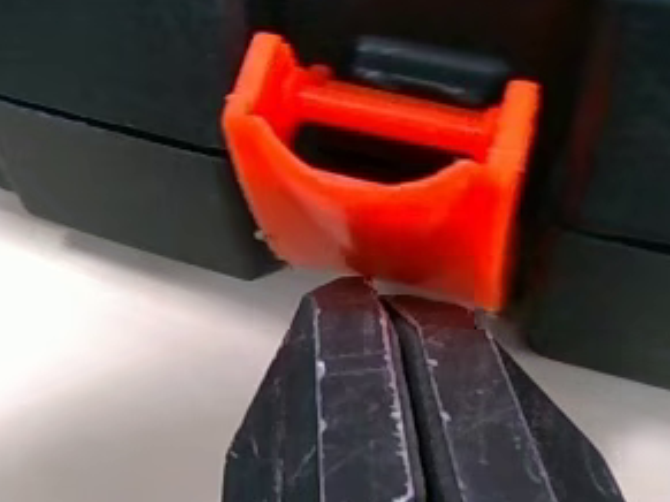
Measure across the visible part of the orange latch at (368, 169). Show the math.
Real size ~ 2.8 cm
Edge pixels: (226, 143), (522, 198)
Size in the image = sqrt((522 - 226)**2 + (198 - 143)**2) = 301 px
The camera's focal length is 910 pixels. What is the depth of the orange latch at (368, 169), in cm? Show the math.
Depth = focal length * real size / size in the image = 910 * 2.8 / 301 = 8.5 cm
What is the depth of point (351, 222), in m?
0.083
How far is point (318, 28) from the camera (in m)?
0.093
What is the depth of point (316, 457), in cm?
6.5
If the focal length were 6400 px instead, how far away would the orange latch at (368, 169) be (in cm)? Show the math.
Depth = focal length * real size / size in the image = 6400 * 2.8 / 301 = 59.5 cm
